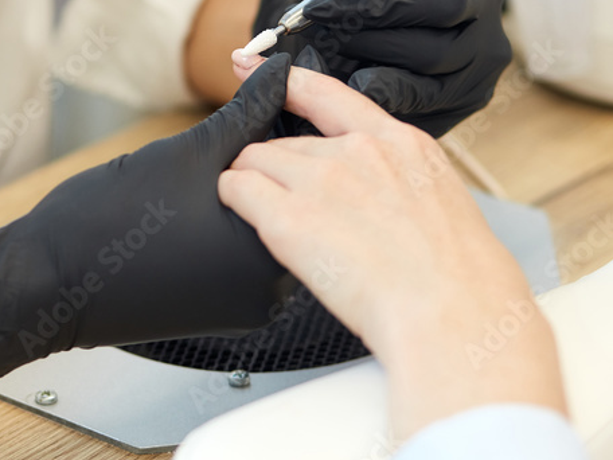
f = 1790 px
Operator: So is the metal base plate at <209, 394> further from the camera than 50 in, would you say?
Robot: No.
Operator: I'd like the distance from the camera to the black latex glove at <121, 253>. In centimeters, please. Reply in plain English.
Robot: In camera coordinates, the black latex glove at <121, 253> has a depth of 67.6 cm.
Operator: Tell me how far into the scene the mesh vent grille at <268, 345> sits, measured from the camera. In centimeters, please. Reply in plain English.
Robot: The estimated depth of the mesh vent grille at <268, 345> from the camera is 76.5 cm.
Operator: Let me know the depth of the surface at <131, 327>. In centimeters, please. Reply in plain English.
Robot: The z-distance from the camera to the surface at <131, 327> is 68.8 cm.
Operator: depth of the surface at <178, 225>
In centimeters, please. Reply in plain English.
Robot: Relative to the camera, the surface at <178, 225> sits at a depth of 68.1 cm.
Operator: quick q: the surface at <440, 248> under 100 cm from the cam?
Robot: Yes.
